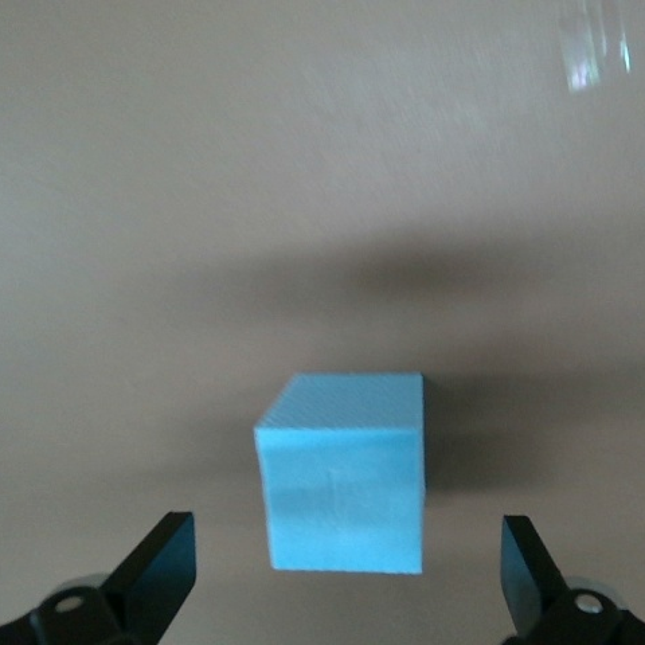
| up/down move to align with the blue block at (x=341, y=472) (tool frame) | Up by 0.9 cm |
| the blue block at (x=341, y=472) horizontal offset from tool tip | Left by 0.4 cm |
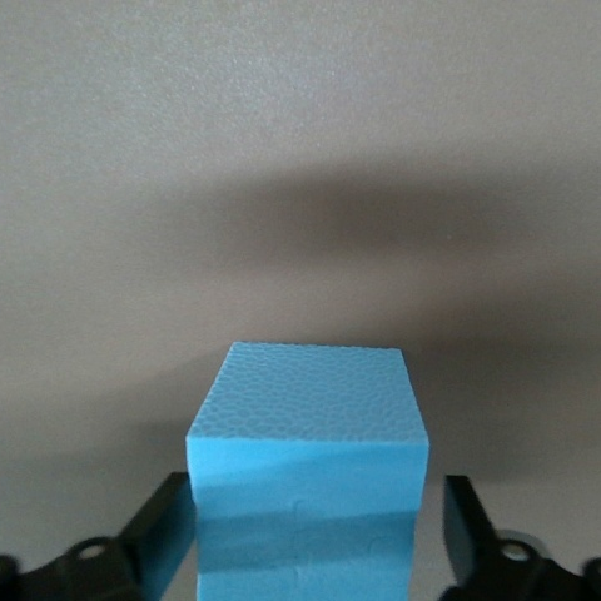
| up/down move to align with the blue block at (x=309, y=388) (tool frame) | Up by 4.1 cm |
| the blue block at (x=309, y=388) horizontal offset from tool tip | Left by 0.1 cm |
